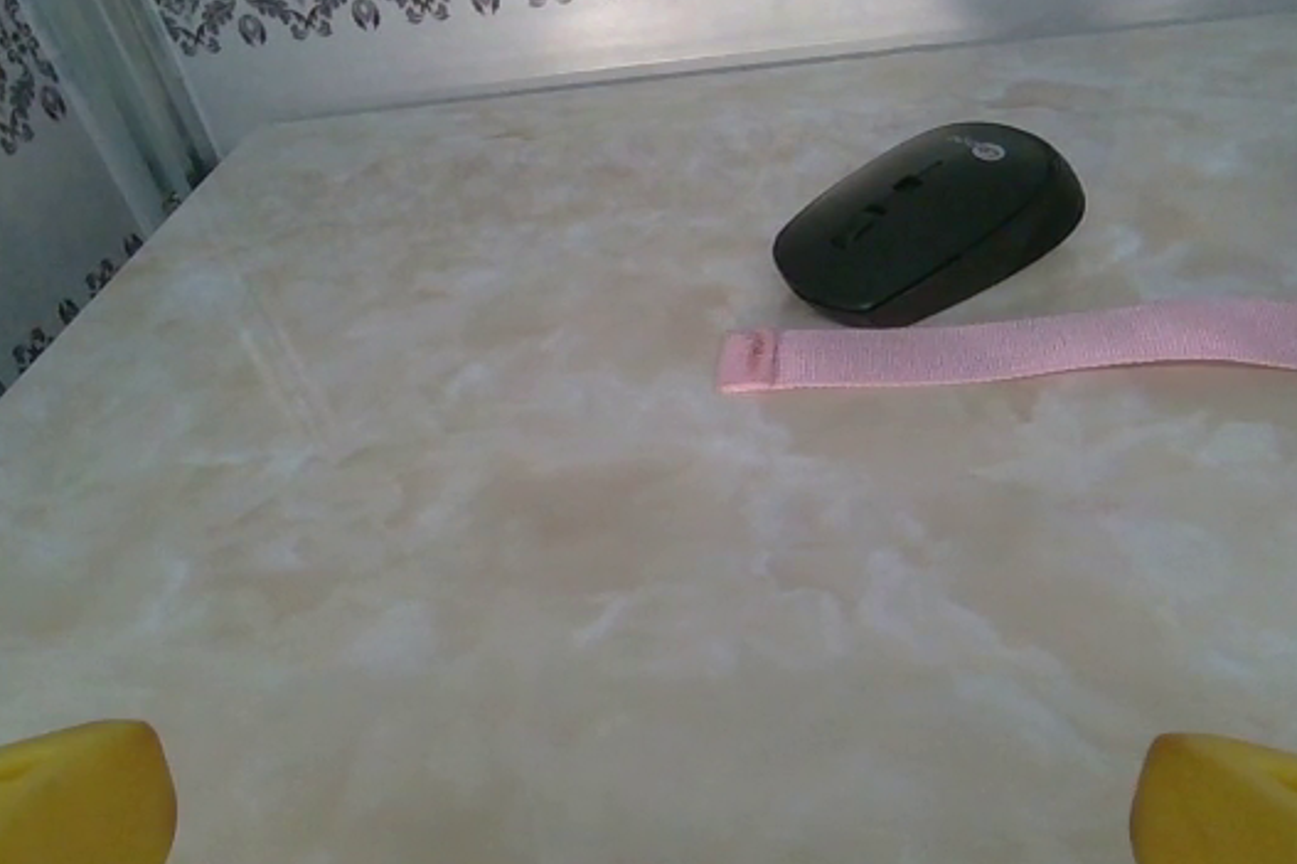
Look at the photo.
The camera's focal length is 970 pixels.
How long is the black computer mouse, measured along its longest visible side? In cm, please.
Approx. 8.8 cm.
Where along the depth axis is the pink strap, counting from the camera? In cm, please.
Approx. 25.7 cm.
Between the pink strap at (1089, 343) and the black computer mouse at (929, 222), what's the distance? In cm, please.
Approx. 5.5 cm.
